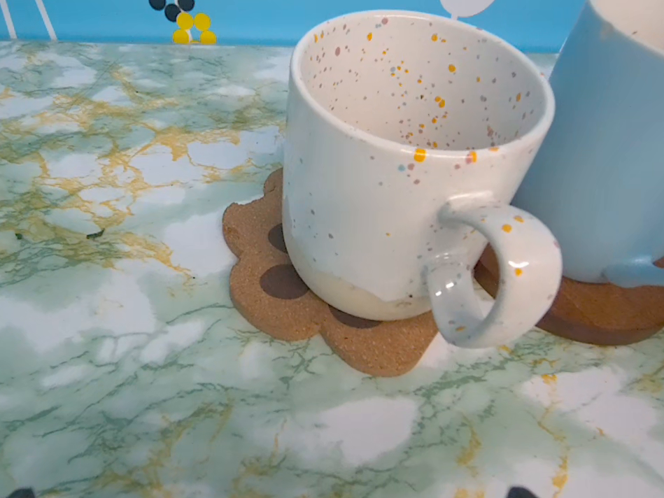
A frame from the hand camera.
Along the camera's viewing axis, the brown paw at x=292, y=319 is 21.0 cm out.
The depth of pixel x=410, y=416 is 19.8 cm.
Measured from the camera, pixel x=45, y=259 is 21.9 cm away.
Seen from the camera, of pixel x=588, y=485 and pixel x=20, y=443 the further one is pixel x=588, y=485.
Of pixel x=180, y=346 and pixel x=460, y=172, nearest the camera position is pixel x=460, y=172.
